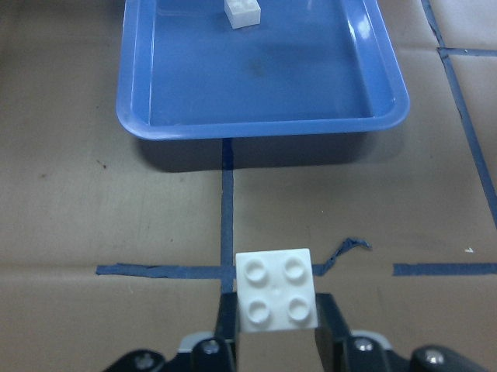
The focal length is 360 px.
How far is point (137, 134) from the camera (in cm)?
29.9
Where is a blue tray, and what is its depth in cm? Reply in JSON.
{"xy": [314, 70], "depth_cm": 37.9}
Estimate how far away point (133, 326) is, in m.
0.26
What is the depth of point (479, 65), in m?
0.40
